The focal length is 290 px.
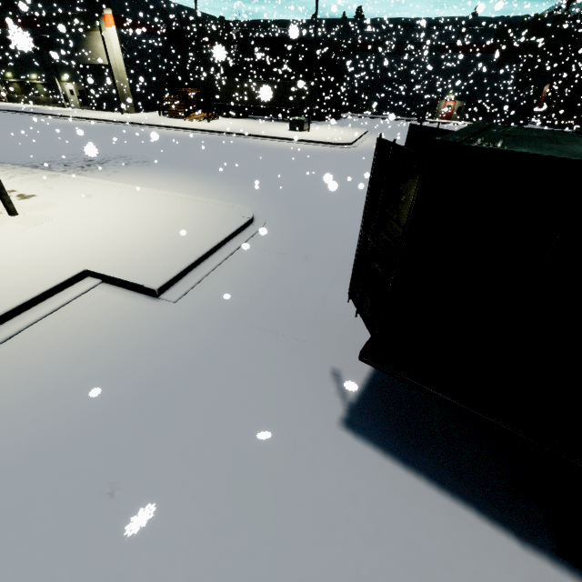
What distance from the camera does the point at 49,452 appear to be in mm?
3664

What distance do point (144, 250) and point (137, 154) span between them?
13.8 meters

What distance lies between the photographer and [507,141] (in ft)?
7.25

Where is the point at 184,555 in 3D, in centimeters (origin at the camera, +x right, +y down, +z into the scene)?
(-107, 266, 293)

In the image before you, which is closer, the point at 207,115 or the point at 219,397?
the point at 219,397

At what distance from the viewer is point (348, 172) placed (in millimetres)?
16016

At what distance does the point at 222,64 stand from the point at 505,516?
59002 millimetres

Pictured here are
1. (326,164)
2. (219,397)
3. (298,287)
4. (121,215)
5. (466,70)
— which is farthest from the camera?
(466,70)

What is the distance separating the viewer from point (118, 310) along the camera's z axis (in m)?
5.92

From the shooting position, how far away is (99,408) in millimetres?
4168

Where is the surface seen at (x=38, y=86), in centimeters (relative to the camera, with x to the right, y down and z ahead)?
(-3195, -2585, 3684)

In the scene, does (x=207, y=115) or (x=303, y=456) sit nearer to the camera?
(x=303, y=456)

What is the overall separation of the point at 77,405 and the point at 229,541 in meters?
2.88

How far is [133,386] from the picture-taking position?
448cm

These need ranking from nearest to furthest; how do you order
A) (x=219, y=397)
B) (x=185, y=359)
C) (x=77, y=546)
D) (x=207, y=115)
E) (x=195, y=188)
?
(x=77, y=546) < (x=219, y=397) < (x=185, y=359) < (x=195, y=188) < (x=207, y=115)

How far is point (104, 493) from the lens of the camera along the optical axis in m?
3.34

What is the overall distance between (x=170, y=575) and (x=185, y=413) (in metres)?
1.71

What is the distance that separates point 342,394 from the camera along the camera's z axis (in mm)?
4523

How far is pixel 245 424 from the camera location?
4.07 meters

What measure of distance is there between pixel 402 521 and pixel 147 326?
4.98 meters

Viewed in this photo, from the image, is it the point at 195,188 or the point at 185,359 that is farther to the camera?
the point at 195,188

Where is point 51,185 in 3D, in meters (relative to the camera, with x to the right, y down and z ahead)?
(-9.37, -4.11, 11.38)

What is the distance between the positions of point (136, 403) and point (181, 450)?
42.2 inches
